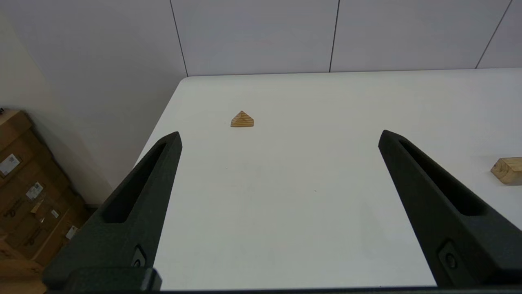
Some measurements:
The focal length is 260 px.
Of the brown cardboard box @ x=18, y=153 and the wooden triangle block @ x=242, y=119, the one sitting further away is the brown cardboard box.
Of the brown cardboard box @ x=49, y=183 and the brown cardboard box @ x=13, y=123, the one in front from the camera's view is the brown cardboard box @ x=13, y=123.
